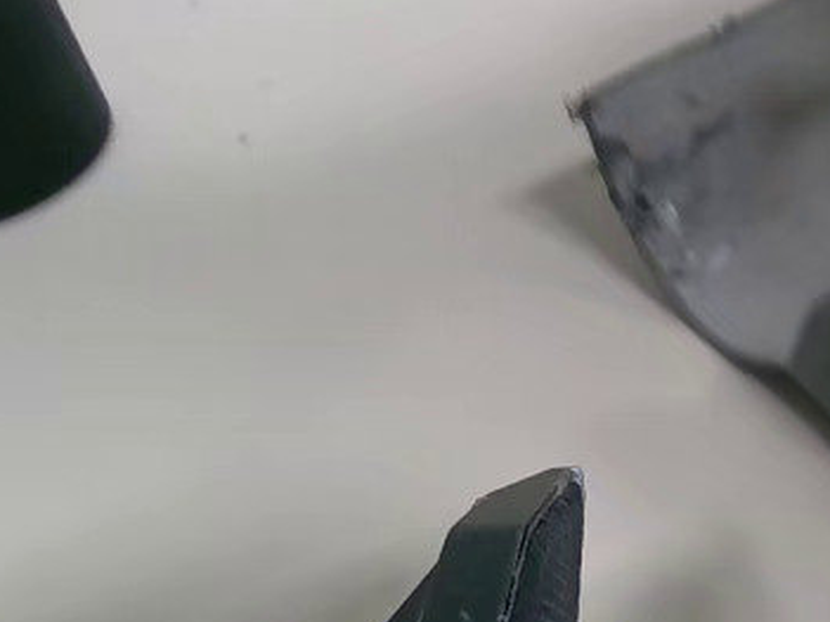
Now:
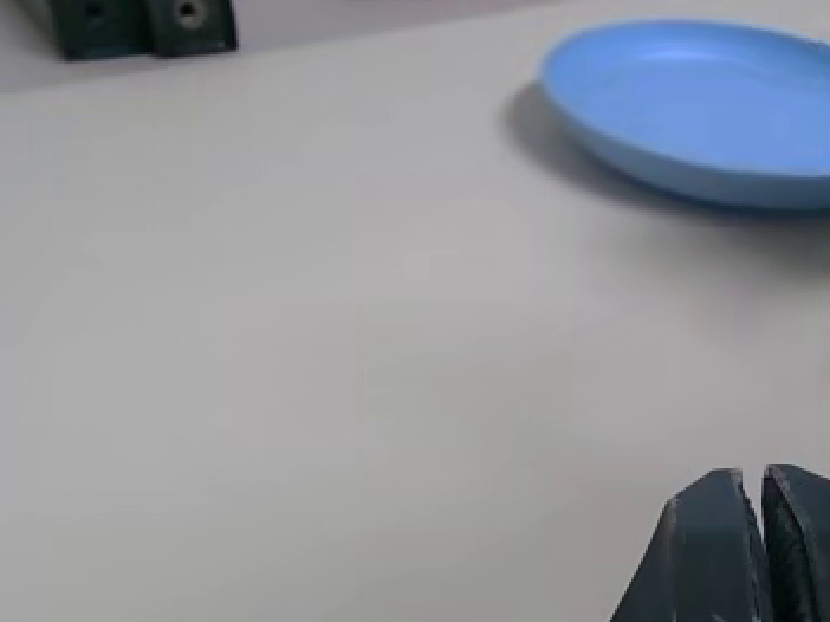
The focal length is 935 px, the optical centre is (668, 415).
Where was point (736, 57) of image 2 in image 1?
out of view
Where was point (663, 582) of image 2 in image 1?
on the gripper
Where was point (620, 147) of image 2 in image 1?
out of view
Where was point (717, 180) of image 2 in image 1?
out of view
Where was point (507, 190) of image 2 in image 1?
out of view
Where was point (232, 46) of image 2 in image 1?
out of view
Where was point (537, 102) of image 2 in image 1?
out of view
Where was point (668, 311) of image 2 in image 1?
out of view
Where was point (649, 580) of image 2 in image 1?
on the gripper
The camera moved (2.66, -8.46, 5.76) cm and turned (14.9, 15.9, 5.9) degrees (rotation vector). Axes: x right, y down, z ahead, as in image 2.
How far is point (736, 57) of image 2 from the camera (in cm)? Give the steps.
Match in image 1: out of view, so can't triangulate
Depth by eye ≈ 50.9 cm
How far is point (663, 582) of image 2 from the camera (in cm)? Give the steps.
Match in image 1: it moves with the camera, so can't triangulate
Depth by eye ≈ 7.5 cm
